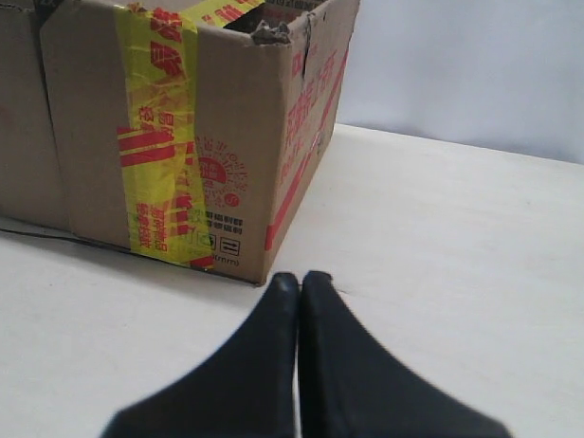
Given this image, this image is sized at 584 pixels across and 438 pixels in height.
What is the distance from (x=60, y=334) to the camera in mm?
347

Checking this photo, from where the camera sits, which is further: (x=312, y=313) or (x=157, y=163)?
(x=157, y=163)

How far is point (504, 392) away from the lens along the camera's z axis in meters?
0.337

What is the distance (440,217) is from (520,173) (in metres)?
0.180

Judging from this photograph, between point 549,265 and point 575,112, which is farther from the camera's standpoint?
point 575,112

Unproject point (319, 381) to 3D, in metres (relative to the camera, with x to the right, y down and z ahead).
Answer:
(0.004, 0.026, 0.075)

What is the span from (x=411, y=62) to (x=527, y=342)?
41.0 cm

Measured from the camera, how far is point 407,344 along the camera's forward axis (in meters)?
0.364

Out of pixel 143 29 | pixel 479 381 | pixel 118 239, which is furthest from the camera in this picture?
pixel 118 239

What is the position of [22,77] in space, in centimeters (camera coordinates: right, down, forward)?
(-19.9, -10.5, 34.3)

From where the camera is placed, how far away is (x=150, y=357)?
336 mm

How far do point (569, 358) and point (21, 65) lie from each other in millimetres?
463

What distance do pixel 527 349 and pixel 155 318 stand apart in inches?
11.34

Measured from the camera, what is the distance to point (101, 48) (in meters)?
0.304

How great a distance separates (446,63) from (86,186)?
487 mm

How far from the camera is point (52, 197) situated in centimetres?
41.2

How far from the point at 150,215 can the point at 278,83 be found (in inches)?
6.47

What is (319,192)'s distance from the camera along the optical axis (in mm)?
530

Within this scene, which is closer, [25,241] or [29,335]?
[29,335]

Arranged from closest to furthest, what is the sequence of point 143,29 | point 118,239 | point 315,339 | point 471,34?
point 315,339
point 143,29
point 118,239
point 471,34

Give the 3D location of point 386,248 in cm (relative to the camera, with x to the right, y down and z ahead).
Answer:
(9.2, 2.9, 45.7)

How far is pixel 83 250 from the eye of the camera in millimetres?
421

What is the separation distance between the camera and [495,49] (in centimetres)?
60.7
